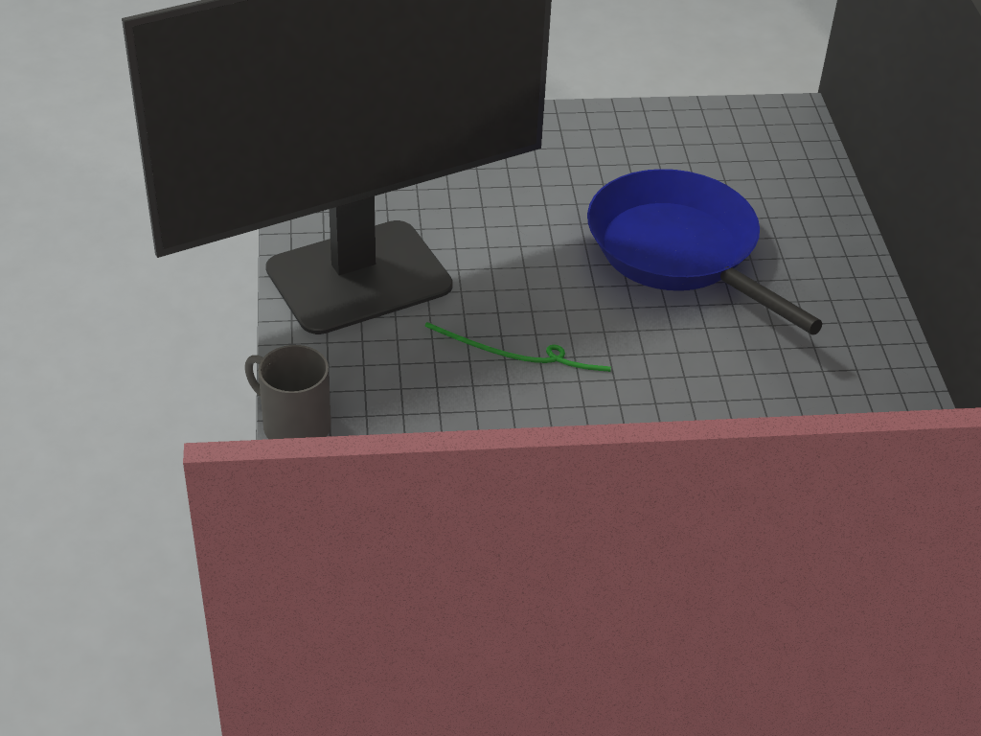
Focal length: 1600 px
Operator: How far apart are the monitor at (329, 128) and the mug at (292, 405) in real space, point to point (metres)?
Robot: 0.35
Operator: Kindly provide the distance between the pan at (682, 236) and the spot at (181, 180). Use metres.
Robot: 0.73
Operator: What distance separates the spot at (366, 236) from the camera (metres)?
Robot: 2.14
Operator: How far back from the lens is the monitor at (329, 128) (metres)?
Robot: 1.98
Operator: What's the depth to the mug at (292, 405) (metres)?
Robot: 1.89
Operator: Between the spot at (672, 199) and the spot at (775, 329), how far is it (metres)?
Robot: 0.29
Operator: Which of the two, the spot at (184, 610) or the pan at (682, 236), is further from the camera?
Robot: spot at (184, 610)
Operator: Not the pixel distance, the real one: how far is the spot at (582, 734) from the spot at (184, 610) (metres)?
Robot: 1.40
